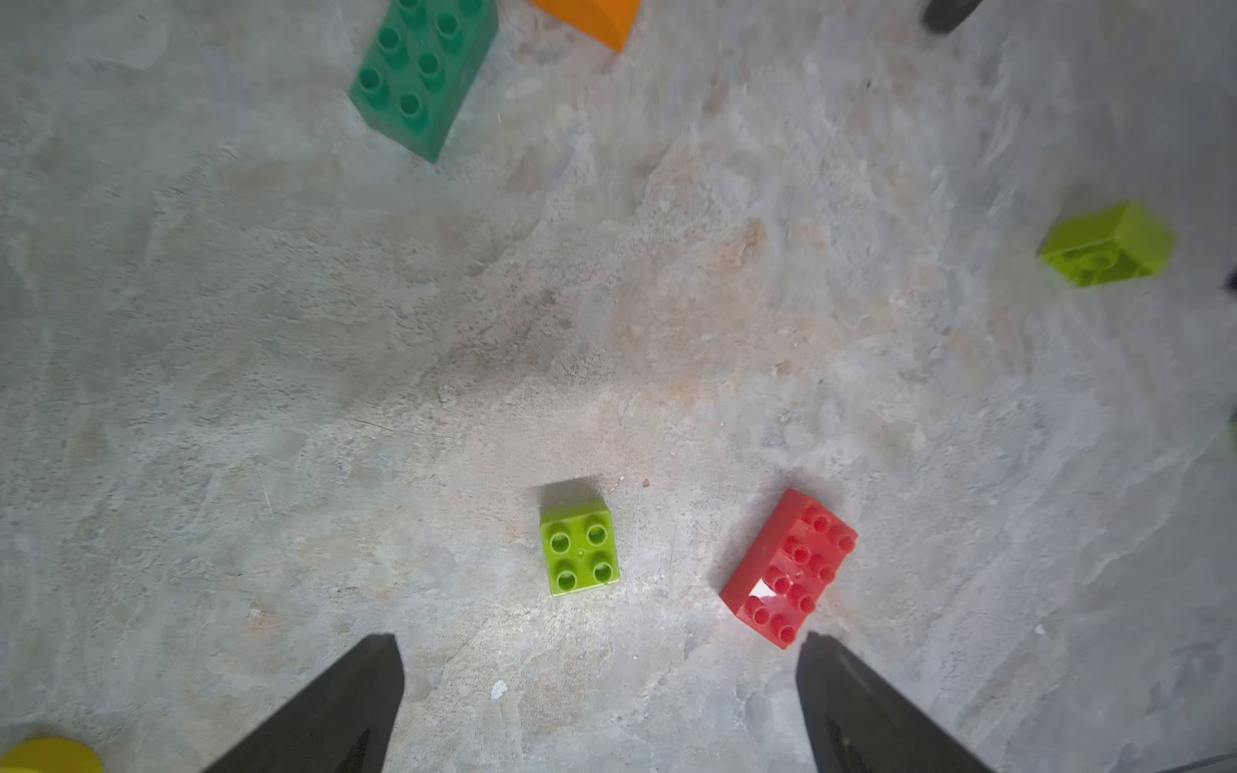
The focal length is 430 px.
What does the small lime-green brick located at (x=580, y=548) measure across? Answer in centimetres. That'd be about 3.1 cm.
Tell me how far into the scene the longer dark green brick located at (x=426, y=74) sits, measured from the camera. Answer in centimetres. I'd say 16.1 cm.
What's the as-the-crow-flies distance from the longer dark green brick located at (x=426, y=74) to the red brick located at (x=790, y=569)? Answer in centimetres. The distance is about 24.4 cm.
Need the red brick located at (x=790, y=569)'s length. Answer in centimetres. Around 6.0 cm long.
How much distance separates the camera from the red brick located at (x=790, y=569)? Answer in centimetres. Close to 20.0 cm.
